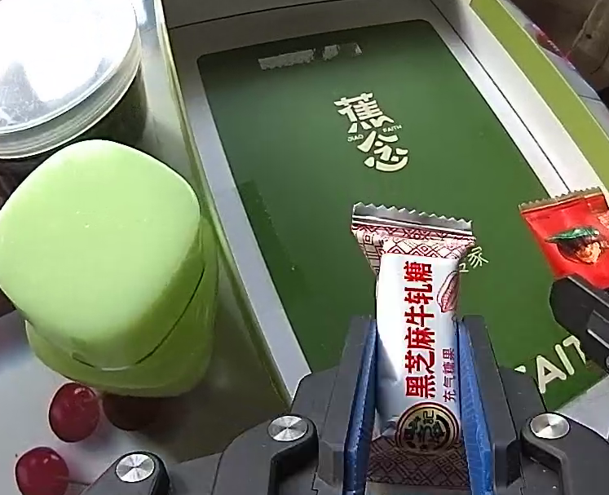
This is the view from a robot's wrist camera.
Comparing point 540,137 and point 51,341, the more distant object is point 540,137.
From where the picture was taken, point 47,23 is about 13.3 centimetres away.
Point 586,432 appears at a camera distance of 7.2 centimetres.
Point 47,23 lies at a distance from point 586,432 of about 17.6 centimetres.
In camera coordinates, point 496,338 has a depth of 16.3 centimetres.
Looking through the camera, point 390,349 is about 11.0 centimetres away.
As the crow flies, point 51,341 to point 585,391 is 16.8 centimetres.
